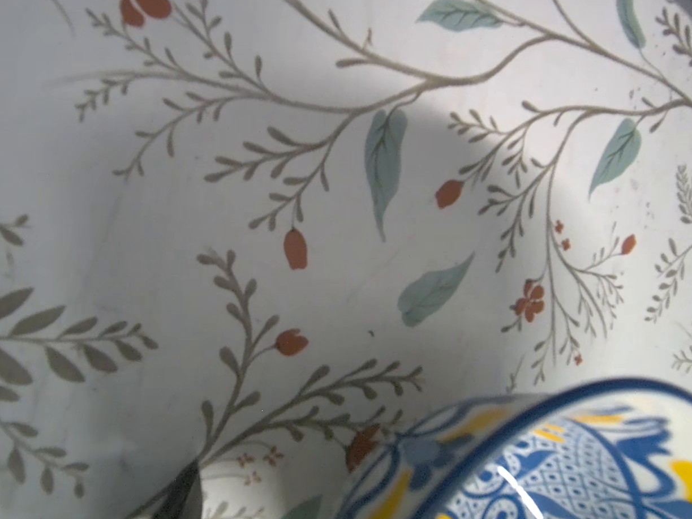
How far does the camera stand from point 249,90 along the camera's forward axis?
0.308 ft

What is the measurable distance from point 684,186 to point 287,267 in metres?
0.17

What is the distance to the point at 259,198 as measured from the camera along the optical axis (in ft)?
0.32

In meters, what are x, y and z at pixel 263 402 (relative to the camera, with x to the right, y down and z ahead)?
(-0.023, 0.036, 0.100)

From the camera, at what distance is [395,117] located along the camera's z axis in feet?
0.37

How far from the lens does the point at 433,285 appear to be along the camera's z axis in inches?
4.87

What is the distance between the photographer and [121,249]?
0.08 m

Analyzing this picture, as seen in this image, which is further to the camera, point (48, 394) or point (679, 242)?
point (679, 242)

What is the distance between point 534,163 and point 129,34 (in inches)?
4.98

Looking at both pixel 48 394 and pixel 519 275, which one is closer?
pixel 48 394

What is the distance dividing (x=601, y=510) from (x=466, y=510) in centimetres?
3.5

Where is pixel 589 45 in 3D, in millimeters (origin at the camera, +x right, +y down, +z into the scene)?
(82, -69, 148)

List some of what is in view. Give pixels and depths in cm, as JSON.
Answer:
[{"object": "bowl", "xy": [598, 498], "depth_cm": 11.7}]

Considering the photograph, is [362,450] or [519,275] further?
[519,275]

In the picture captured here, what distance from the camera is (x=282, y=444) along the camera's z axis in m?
0.10

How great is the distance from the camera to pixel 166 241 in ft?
0.28

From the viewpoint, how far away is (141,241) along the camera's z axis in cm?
8.4

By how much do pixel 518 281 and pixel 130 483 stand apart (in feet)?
0.43
